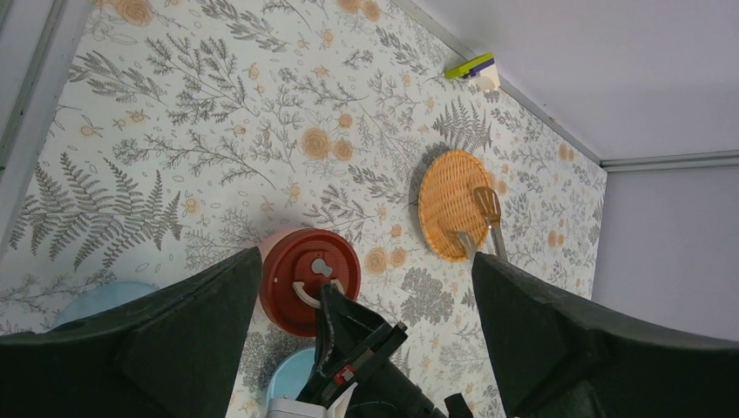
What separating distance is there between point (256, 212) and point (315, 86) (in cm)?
17.3

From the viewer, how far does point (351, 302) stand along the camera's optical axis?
1.250ft

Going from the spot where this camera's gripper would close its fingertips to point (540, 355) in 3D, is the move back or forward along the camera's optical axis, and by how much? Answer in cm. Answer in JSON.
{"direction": "back", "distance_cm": 5.9}

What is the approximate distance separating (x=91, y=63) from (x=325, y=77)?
9.55 inches

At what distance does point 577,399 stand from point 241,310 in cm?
10.2

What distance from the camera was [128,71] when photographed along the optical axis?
347mm

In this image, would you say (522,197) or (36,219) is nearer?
(36,219)

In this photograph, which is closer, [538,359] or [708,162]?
[538,359]

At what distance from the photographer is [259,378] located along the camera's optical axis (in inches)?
16.87

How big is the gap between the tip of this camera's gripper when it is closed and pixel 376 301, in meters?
0.398

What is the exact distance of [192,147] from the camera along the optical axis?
0.381 m

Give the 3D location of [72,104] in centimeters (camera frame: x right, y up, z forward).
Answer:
(-26.0, 9.5, 32.3)

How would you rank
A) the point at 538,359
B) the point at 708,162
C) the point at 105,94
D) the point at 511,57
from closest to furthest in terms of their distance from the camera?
the point at 538,359 < the point at 105,94 < the point at 511,57 < the point at 708,162

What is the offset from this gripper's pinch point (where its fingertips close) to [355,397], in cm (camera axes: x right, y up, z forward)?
(-1.0, -13.0, 15.0)

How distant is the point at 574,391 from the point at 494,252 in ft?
2.079

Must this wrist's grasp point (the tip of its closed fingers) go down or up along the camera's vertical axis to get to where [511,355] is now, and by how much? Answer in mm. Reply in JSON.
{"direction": "down", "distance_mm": 23}

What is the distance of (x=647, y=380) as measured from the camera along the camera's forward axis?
0.056 meters

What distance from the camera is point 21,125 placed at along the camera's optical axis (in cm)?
30.7

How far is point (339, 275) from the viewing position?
41.8 cm

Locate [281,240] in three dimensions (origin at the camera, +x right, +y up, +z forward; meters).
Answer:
(-0.092, -0.028, 0.382)

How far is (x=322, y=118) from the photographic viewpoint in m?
0.473

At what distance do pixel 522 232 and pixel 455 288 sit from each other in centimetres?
22.4

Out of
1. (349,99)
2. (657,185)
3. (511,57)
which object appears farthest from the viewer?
(657,185)

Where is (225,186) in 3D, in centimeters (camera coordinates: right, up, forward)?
(-15.7, 2.8, 40.2)

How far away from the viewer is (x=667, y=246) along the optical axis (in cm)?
88.7

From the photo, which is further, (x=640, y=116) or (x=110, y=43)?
(x=640, y=116)

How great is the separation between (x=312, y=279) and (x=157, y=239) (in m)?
0.157
